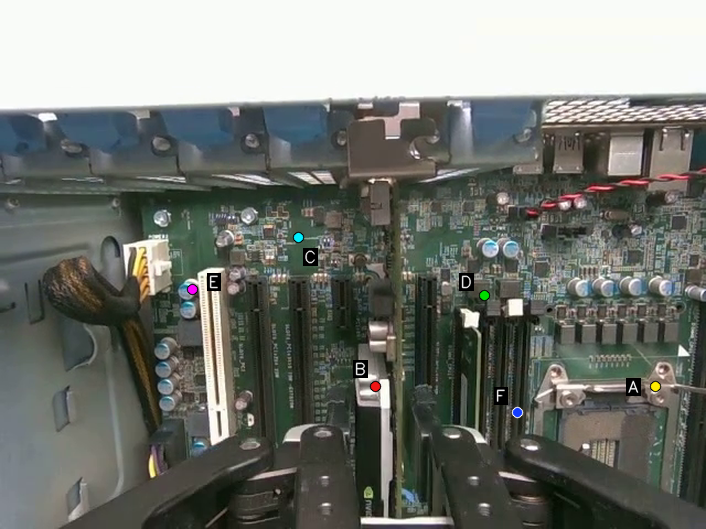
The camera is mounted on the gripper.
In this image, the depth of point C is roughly 213 mm.
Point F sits 225 mm from the camera.
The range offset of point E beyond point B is 54 mm.
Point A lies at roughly 221 mm from the camera.
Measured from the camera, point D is 211 mm away.
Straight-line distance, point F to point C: 145 mm.
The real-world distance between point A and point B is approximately 163 mm.
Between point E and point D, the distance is 142 mm.
